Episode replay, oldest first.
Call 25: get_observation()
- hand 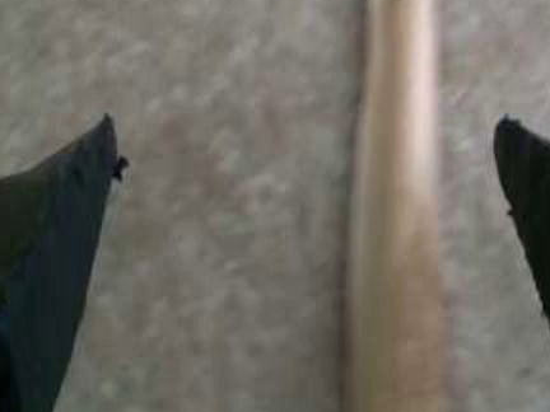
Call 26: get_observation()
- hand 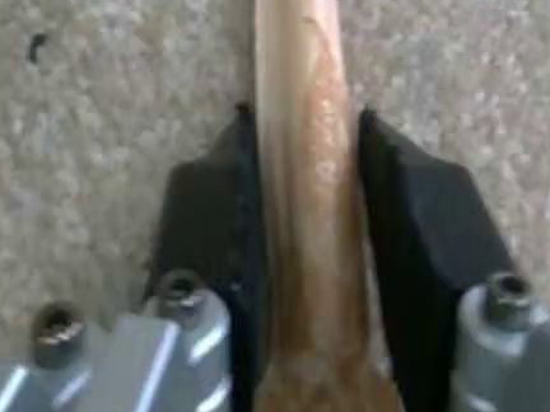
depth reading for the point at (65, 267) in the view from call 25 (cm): 10.7
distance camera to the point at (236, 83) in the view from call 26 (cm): 14.4
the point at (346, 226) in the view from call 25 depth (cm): 15.8
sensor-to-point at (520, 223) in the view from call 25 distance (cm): 13.2
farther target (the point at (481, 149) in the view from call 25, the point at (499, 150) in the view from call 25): point at (481, 149) in the view from call 25
